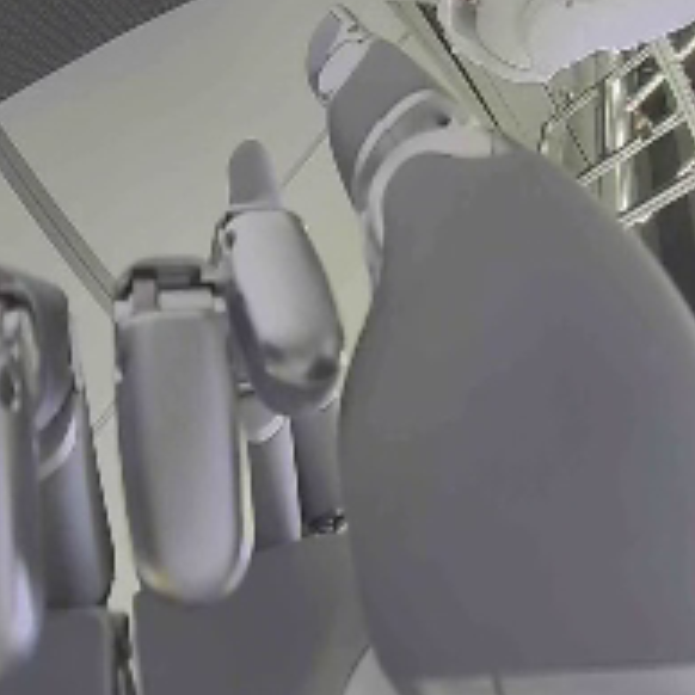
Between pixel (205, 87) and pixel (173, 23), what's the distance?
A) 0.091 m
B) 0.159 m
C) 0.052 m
B)
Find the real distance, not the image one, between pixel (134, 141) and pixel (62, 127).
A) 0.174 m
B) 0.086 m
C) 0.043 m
A)
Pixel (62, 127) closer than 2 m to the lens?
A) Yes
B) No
A)
